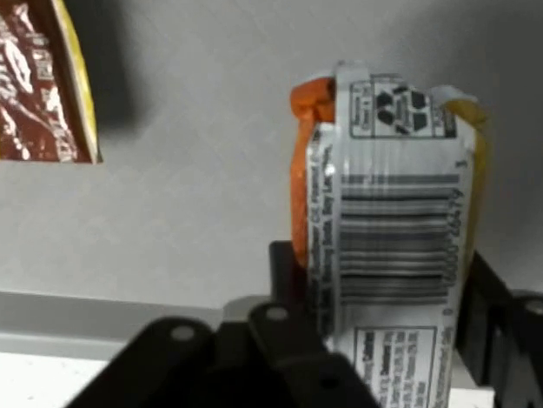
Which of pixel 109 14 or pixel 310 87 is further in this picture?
pixel 109 14

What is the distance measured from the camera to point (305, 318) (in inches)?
4.81

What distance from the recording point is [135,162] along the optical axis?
0.23 metres

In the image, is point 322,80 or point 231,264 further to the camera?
point 231,264

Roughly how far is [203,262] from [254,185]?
0.132ft

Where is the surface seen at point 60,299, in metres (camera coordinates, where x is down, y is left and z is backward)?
(0.040, 0.088, -0.260)

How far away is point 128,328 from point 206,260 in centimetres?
4.3

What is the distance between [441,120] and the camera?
0.13 m

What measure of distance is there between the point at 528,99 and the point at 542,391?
0.15 m

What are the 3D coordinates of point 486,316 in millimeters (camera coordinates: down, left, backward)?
(24, -45, -135)

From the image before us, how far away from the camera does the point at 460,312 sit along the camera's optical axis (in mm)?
151

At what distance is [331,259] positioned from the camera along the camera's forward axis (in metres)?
0.14

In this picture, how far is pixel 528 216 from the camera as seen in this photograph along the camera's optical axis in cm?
24.0

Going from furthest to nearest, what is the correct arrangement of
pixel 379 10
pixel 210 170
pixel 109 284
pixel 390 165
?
pixel 109 284 → pixel 210 170 → pixel 379 10 → pixel 390 165

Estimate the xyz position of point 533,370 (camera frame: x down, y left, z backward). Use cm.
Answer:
(2.6, -4.0, -9.9)

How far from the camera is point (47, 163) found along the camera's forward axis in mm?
230

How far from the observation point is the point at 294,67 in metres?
0.21

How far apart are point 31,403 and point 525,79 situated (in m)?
0.25

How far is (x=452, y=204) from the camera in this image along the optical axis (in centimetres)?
13.6

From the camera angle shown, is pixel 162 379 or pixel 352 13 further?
pixel 352 13

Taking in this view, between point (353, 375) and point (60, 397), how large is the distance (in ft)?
0.77

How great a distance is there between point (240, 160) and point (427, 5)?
8.1cm

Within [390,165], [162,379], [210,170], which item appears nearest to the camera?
[162,379]
